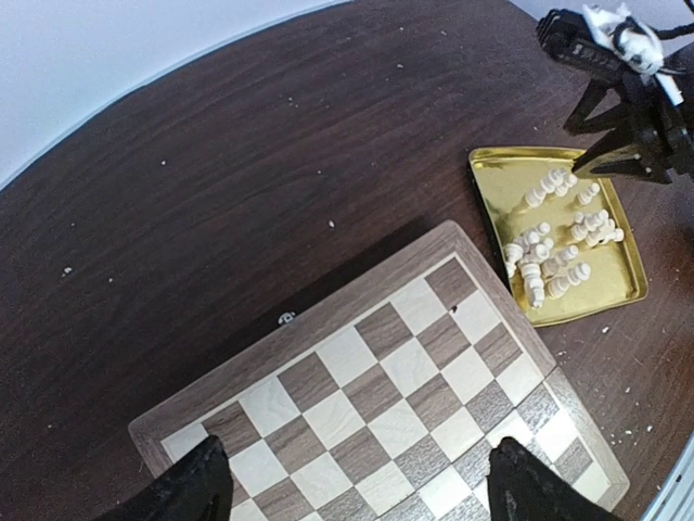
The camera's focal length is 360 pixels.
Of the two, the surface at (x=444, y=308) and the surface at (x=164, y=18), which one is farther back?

surface at (x=164, y=18)

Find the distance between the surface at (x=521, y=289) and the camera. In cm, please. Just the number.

29.4

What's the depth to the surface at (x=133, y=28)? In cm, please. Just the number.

30.0

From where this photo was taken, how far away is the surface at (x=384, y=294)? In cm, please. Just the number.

25.2

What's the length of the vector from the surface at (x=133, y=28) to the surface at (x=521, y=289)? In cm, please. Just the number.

49.2

